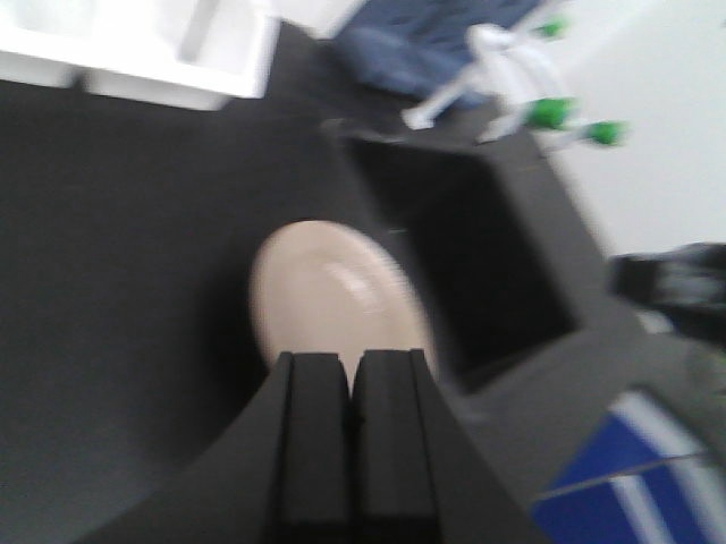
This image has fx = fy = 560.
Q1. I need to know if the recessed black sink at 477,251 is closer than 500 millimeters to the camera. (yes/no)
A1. no

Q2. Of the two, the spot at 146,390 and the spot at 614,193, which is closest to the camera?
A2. the spot at 146,390

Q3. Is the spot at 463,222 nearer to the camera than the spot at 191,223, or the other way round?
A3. the spot at 191,223

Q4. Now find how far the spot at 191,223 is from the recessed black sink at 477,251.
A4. 705 millimeters

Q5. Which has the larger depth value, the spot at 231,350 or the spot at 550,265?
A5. the spot at 550,265

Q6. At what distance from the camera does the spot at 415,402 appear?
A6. 101 millimeters

